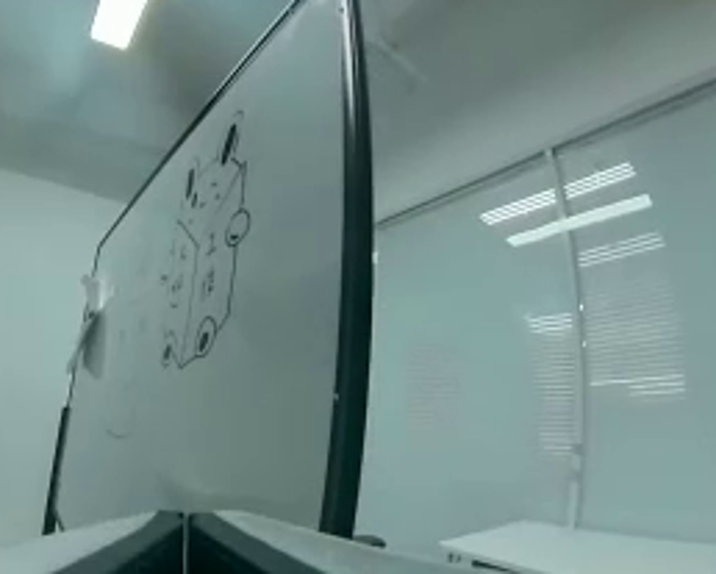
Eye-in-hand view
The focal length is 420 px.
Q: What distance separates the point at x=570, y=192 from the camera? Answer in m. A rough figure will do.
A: It's 1.91 m away.
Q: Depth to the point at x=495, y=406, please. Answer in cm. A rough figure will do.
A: It's 189 cm away.
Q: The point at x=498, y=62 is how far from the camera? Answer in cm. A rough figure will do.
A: Estimated at 230 cm.
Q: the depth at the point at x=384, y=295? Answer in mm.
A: About 2495 mm.
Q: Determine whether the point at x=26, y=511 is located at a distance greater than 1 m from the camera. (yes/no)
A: Yes.
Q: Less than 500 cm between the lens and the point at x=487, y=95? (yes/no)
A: Yes.
